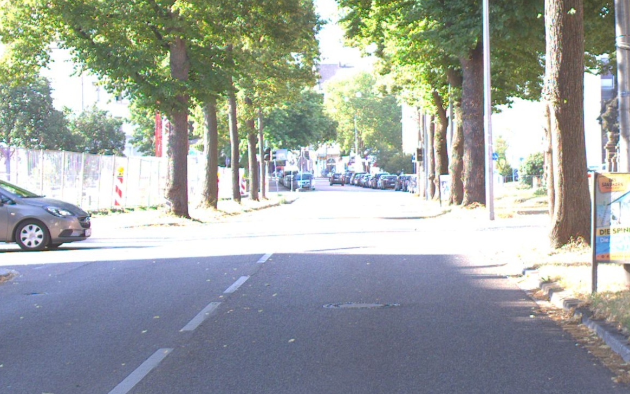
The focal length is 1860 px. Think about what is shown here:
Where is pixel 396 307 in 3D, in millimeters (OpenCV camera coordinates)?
(811, 1088, 18510)

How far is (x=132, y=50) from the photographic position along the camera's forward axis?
52.7m

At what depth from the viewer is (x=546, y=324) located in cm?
1662

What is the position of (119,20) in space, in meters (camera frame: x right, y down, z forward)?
(-5.61, -5.03, 53.61)

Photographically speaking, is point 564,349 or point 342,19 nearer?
point 564,349

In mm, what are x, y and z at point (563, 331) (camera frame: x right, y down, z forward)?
(2117, 1143, 15761)

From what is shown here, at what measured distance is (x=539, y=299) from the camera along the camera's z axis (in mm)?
19242

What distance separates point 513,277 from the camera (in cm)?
2248

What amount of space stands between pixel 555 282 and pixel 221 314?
4346mm

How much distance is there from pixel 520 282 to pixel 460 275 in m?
1.39

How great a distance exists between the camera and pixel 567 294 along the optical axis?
19.3m

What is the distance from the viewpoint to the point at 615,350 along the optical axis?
14.2 metres

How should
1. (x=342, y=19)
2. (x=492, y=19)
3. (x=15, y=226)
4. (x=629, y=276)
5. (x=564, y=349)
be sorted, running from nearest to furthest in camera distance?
(x=564, y=349) < (x=629, y=276) < (x=15, y=226) < (x=492, y=19) < (x=342, y=19)

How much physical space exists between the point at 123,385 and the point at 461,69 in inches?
1841

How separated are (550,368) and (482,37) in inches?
1399

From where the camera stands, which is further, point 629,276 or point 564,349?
point 629,276

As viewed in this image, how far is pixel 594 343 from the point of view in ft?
48.2

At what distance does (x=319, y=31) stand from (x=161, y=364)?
65.2 m

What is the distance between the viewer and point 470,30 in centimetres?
4828

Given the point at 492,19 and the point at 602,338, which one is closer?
the point at 602,338

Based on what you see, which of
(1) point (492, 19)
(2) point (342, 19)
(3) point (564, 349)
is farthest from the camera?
(2) point (342, 19)

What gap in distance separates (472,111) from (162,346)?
4454cm

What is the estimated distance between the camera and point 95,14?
172 ft
